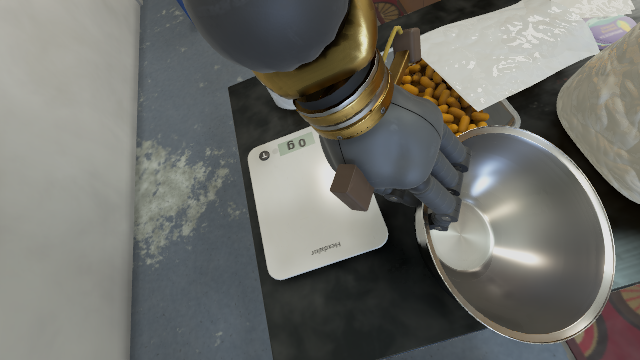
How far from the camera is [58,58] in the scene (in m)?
0.89

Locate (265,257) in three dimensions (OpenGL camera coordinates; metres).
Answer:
(-0.075, -0.107, -0.419)

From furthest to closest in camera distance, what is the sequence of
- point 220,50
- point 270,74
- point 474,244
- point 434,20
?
point 434,20
point 474,244
point 270,74
point 220,50

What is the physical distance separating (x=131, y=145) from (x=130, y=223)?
29.9 centimetres

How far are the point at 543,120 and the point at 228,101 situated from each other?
93.0cm

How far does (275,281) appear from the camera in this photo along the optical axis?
0.42 meters

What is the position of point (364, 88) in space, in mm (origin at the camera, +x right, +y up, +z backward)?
(24, 49, -163)

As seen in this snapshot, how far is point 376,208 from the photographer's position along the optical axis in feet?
1.34

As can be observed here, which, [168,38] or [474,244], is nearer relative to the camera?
[474,244]

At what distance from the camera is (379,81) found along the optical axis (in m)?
0.17

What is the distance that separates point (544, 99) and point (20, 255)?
38.84 inches

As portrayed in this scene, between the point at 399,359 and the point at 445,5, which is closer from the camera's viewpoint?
the point at 445,5

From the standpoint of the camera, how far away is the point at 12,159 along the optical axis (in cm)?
67.0

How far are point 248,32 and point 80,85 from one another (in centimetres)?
110.8

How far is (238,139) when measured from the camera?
54.2cm

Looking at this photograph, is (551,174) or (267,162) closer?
(551,174)

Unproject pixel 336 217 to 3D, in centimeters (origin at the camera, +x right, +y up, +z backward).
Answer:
(2.3, -5.2, -41.7)

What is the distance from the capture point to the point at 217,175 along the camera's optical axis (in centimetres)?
95.0

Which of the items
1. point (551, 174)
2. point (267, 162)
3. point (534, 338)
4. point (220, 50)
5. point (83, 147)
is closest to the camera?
point (220, 50)

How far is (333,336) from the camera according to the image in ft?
1.23

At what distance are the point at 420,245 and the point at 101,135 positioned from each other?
1039 millimetres

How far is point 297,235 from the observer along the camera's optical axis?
0.42m

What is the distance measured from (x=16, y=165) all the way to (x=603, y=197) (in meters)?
1.06
